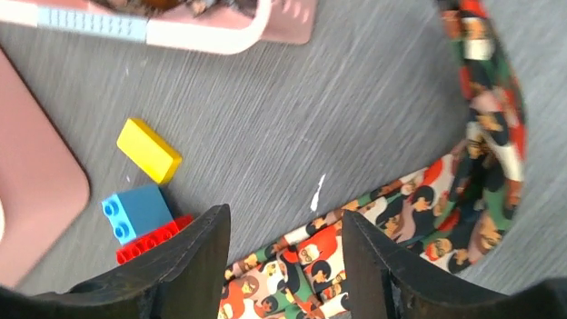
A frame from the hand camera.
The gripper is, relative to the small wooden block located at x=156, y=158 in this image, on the right.
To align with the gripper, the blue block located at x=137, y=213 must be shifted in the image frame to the right.
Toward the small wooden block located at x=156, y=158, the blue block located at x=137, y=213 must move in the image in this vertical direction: up.
